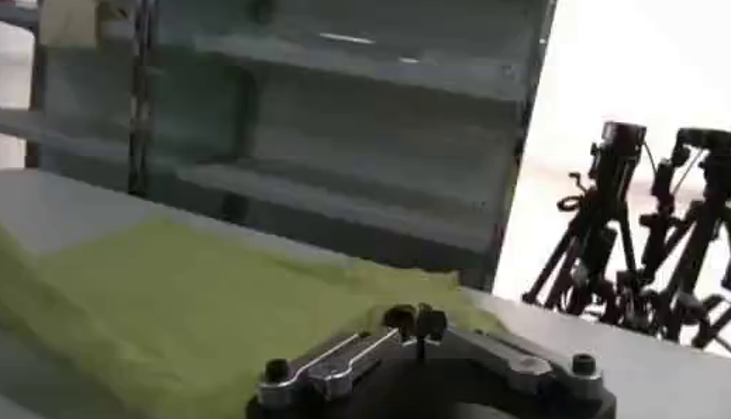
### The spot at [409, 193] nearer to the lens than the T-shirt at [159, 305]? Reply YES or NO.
NO

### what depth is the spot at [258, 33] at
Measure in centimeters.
161.2 centimeters

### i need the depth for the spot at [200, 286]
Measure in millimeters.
499 millimeters

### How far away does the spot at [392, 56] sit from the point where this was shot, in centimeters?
150.1 centimeters

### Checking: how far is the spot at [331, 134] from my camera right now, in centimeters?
158.1 centimeters

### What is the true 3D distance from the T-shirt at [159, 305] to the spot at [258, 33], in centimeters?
136.0 centimeters

